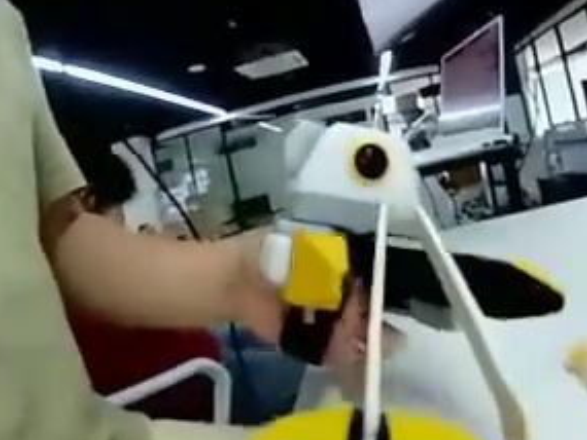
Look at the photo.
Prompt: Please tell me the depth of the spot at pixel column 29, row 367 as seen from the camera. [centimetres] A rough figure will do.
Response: I'd estimate 20 centimetres.

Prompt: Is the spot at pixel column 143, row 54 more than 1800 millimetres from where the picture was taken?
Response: yes

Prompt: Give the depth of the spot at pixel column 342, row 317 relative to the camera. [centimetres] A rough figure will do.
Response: Somewhere near 24 centimetres.

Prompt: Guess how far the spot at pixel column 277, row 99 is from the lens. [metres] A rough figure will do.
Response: That's 5.40 metres.

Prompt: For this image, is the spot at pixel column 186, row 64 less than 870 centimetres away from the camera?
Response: yes

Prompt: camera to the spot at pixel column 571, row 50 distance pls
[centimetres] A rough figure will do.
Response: The camera is 396 centimetres from the spot at pixel column 571, row 50.

